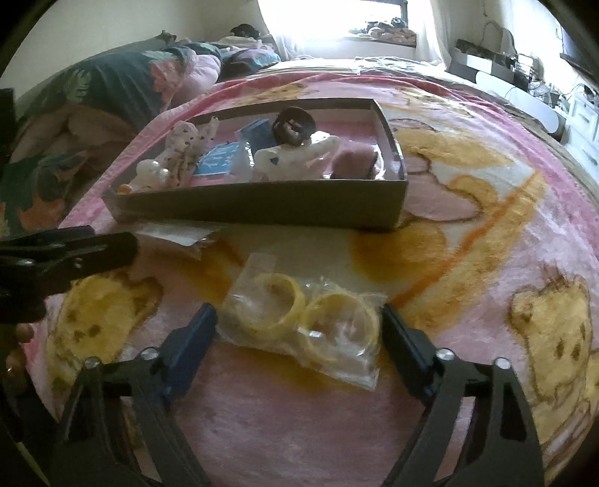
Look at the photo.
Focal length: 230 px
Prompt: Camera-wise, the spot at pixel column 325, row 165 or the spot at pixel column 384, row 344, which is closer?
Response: spot at pixel column 384, row 344

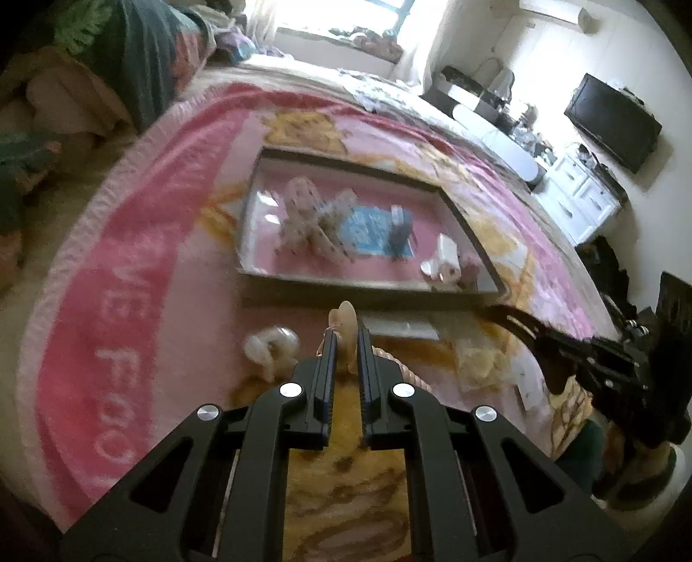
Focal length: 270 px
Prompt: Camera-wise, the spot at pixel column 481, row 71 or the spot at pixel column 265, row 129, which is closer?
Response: spot at pixel column 265, row 129

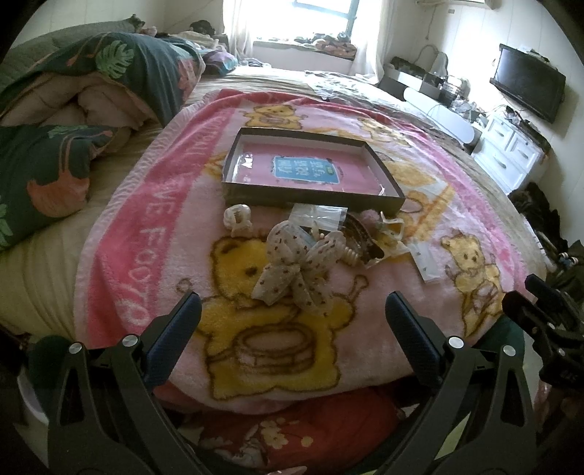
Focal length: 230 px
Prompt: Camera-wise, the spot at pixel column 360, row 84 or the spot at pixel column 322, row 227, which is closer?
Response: spot at pixel column 322, row 227

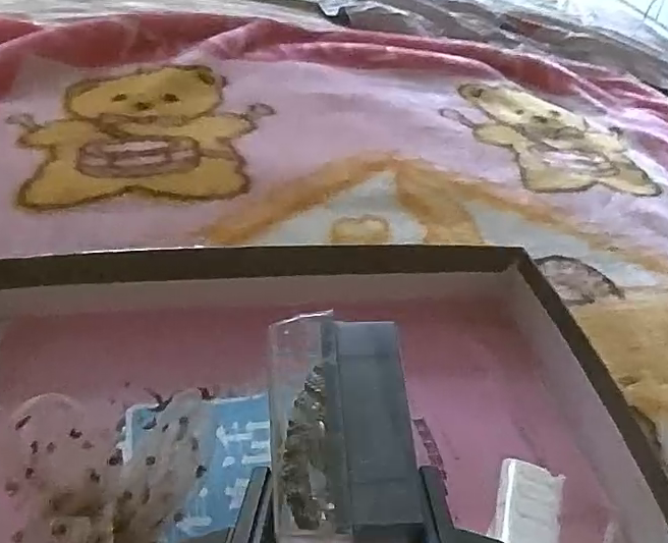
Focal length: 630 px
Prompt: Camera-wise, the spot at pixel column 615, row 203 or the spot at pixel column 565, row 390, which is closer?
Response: spot at pixel column 565, row 390

